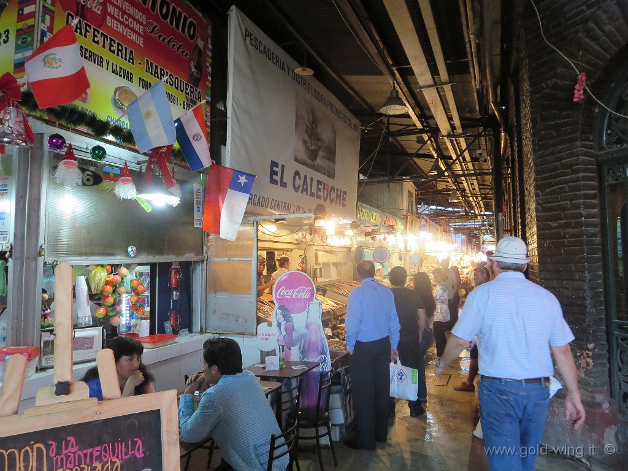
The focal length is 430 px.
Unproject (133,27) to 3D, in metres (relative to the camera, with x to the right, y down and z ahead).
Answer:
(-2.26, -2.61, 5.41)

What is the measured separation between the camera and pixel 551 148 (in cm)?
501

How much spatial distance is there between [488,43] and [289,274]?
402cm

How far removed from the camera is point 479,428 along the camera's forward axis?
17.5 ft

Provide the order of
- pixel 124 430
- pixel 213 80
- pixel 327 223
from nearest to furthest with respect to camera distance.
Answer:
pixel 124 430 → pixel 213 80 → pixel 327 223

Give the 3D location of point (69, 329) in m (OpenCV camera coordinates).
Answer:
(-1.08, 0.42, 1.91)

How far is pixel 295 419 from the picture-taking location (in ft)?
12.2

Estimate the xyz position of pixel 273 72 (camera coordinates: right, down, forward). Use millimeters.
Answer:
(-640, -2596, 6887)

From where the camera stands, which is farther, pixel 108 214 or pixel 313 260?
pixel 313 260

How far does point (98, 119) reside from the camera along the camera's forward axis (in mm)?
4746

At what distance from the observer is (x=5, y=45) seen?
4594mm

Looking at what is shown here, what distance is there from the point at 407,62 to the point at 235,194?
4097 mm

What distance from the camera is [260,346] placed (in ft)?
17.5

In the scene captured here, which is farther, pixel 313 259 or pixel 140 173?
pixel 313 259

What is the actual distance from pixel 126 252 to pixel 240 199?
5.29 ft

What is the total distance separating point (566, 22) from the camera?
4879 millimetres

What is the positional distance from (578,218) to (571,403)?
2.29 meters

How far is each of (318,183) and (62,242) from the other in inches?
201

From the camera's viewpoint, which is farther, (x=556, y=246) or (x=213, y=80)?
(x=213, y=80)

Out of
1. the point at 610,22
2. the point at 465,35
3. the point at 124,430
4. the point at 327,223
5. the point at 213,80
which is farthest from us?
the point at 327,223

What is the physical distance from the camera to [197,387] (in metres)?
3.49

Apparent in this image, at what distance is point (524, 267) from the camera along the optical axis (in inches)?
132

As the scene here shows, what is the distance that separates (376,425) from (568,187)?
11.6 ft
